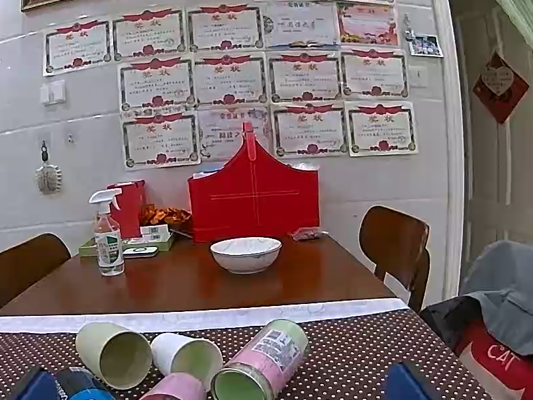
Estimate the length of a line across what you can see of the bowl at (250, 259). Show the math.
True size ≈ 14.9 cm
Edges: (213, 255), (277, 255)
Size in the image = 277 - 213 = 64 px
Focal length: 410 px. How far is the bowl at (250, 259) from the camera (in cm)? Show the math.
Depth = focal length × true size / size in the image = 410 × 14.9 / 64 = 95.5 cm
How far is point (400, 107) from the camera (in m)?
1.391
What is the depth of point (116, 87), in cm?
140.3
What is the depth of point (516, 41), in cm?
160.0
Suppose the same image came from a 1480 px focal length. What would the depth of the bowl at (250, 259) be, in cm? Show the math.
Depth = focal length × true size / size in the image = 1480 × 14.9 / 64 = 344.6 cm
